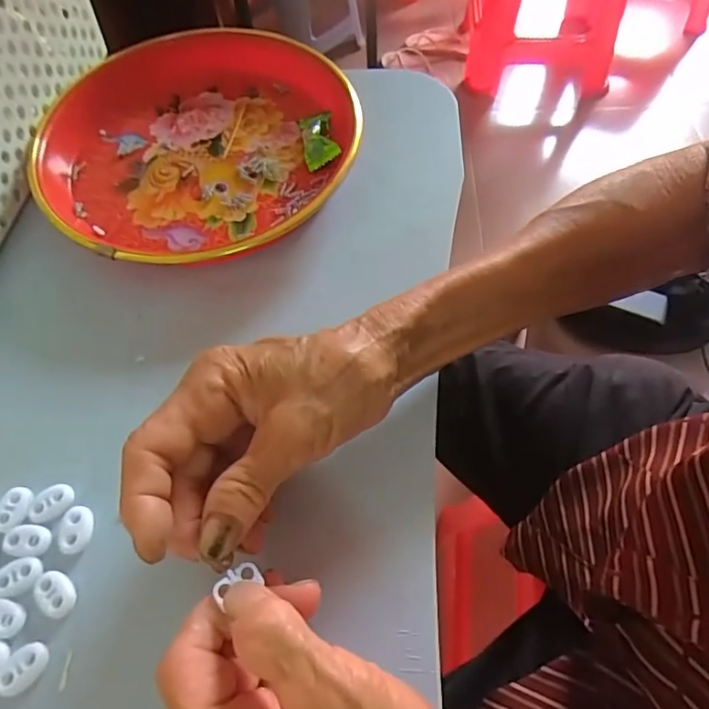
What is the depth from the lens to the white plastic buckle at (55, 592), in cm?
24.2
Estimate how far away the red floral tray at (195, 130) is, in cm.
36.6
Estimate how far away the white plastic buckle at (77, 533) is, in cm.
25.5
